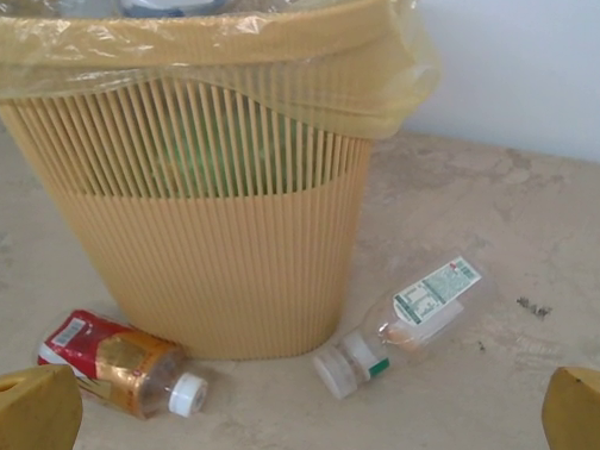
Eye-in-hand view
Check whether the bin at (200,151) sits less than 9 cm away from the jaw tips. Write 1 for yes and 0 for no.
0
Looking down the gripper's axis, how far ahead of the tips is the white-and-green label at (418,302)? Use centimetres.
Along where the gripper points, the separation between its tips and the white-and-green label at (418,302) is 24.0 cm.
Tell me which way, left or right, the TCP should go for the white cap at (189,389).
The lateral correction needed for the white cap at (189,389) is to the left.
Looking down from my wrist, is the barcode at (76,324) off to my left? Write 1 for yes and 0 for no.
1
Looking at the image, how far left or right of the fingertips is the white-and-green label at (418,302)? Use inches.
To line the gripper up with the white-and-green label at (418,302), it needs to move 3.4 in to the right.
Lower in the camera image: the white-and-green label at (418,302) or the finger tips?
In the camera image, the finger tips appear lower than the white-and-green label at (418,302).
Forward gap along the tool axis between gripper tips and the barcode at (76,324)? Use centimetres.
Along where the gripper points, the separation between its tips and the barcode at (76,324) is 22.0 cm.
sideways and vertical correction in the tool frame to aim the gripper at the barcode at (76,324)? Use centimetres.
The sideways and vertical offset from the gripper's axis to the barcode at (76,324) is 18.5 cm to the left and 16.6 cm down.
